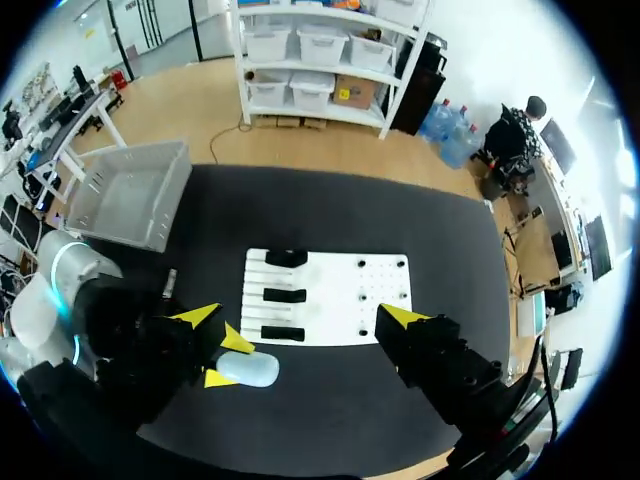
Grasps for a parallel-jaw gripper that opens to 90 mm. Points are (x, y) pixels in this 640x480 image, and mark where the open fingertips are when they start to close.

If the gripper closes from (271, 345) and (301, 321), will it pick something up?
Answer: No

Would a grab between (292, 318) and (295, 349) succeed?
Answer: Yes

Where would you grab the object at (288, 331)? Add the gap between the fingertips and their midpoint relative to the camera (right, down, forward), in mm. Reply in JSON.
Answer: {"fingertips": [[282, 345], [283, 320]], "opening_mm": 41, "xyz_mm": [-39, 154, 301]}

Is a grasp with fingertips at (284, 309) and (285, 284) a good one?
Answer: Yes

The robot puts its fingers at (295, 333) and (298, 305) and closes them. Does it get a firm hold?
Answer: No

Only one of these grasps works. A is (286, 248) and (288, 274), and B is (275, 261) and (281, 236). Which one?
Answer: A

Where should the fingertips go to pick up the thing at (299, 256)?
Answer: [[285, 275], [286, 248]]

